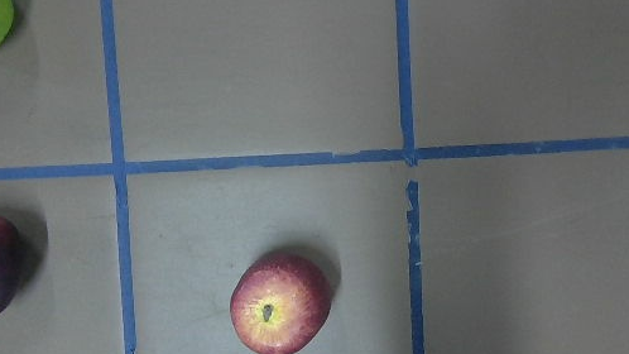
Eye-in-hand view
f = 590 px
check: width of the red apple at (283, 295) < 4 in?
yes
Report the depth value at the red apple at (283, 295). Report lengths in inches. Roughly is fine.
It's roughly 17 in from the lens.
